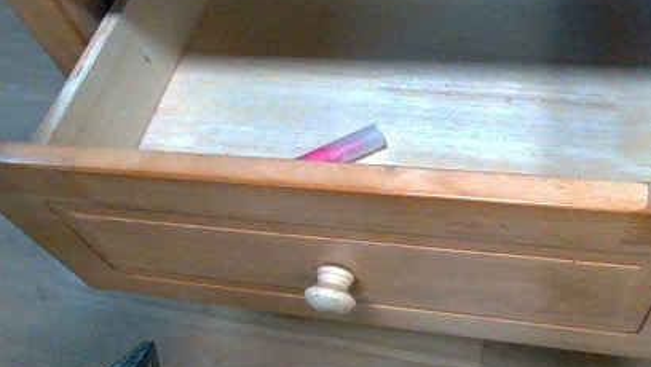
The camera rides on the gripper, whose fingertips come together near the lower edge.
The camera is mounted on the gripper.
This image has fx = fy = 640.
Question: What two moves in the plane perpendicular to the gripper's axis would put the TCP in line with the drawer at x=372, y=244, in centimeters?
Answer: Move the gripper 0.1 centimeters left and 8.1 centimeters down.

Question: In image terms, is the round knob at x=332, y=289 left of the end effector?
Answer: yes

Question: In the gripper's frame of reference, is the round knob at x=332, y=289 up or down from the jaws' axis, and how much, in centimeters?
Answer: Move 10.8 centimeters down.

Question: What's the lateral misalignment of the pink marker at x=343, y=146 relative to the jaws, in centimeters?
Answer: It's 1.6 centimeters left.

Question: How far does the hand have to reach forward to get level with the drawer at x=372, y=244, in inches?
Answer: Something like 6.3 inches.

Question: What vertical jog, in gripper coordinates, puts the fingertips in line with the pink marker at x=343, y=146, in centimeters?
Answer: Go 8.5 centimeters down.

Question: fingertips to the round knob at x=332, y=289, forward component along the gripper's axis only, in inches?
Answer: The round knob at x=332, y=289 is 6.5 inches ahead.

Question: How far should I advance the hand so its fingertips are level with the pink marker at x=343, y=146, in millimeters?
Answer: 277 millimeters along the approach axis.

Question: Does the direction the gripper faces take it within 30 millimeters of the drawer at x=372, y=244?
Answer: no

